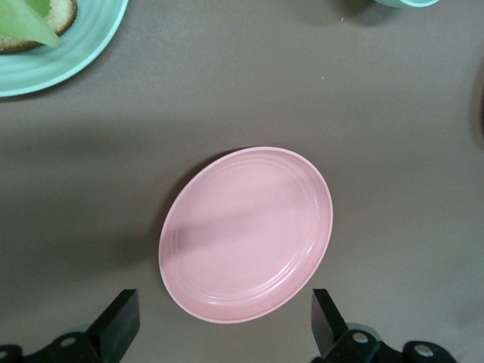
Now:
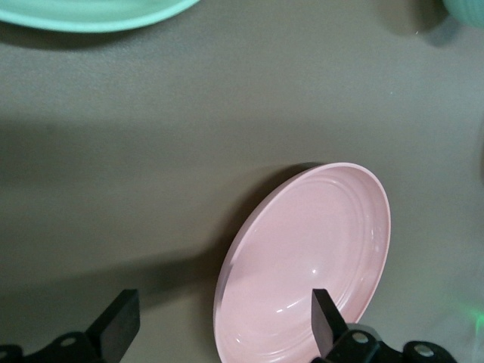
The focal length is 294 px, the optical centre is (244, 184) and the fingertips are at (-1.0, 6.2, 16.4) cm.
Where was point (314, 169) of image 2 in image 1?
[231, 154]
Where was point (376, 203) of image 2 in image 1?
[311, 175]
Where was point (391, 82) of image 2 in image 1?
[321, 67]
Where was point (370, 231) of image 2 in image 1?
[314, 200]
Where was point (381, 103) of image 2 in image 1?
[311, 88]
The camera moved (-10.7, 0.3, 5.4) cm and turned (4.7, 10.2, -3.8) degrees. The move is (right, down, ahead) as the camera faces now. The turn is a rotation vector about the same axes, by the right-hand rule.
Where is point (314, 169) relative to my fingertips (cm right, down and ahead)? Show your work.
Same point in image 1: (231, 154)
Lens distortion: small
With the camera's turn undone = (231, 154) rotated by (-4.7, -10.2, 3.8) degrees = (179, 175)
Shift in x = 179 - 314 = -135 px
Pixels from centre = 179 - 244 = -65 px
Depth = (focal length × move right - pixels from centre × move ahead) / shift = (294 × (-10.7) - (-65) × 5.4) / (-135) = (-3145.8 - (-351)) / (-135) = -2794.8 / (-135) = 20.7 cm
Right of the camera = (x - centre x) × depth / focal length = (314 - 244) × 20.7 / 294 = 4.9 cm
Down from the camera = (y - centre y) × depth / focal length = (169 - 184) × 20.7 / 294 = -1.1 cm
From the fingertips = (right, down, depth) - fingertips = (4.9, -1.1, 20.7) - (-1.0, 6.2, 16.4) = (5.9, -7.3, 4.3) cm
Is that point where the fingertips would close? no
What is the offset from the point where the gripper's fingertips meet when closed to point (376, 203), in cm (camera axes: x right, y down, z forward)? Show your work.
Same point in image 1: (311, 175)
Lens distortion: small
With the camera's turn undone = (311, 175) rotated by (-4.7, -10.2, 3.8) degrees = (257, 202)
Shift in x = 257 - 376 = -119 px
Pixels from centre = 257 - 244 = 13 px
Depth = (focal length × move right - pixels from centre × move ahead) / shift = (294 × (-10.7) - 13 × 5.4) / (-119) = (-3145.8 - 70.2) / (-119) = -3216 / (-119) = 27.0 cm
Right of the camera = (x - centre x) × depth / focal length = (376 - 244) × 27.0 / 294 = 12.1 cm
Down from the camera = (y - centre y) × depth / focal length = (203 - 184) × 27.0 / 294 = 1.7 cm
From the fingertips = (right, down, depth) - fingertips = (12.1, 1.7, 27.0) - (-1.0, 6.2, 16.4) = (13.1, -4.5, 10.6) cm
Is that point where the fingertips would close? no
